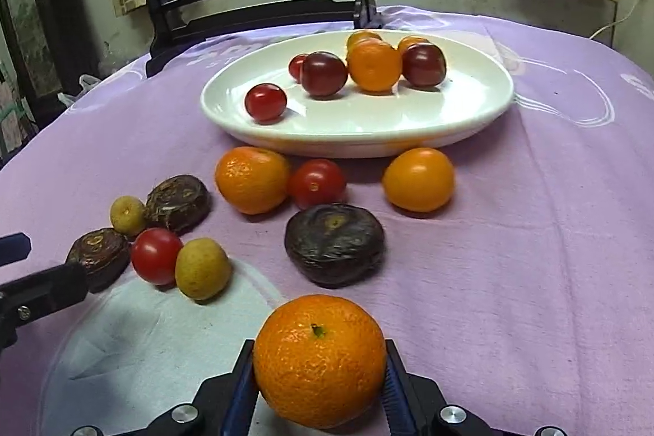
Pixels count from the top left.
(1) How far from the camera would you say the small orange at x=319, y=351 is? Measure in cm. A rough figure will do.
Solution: 9 centimeters
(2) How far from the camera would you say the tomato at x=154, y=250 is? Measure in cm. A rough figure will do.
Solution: 16 centimeters
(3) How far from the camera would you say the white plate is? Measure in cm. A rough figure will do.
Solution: 17 centimeters
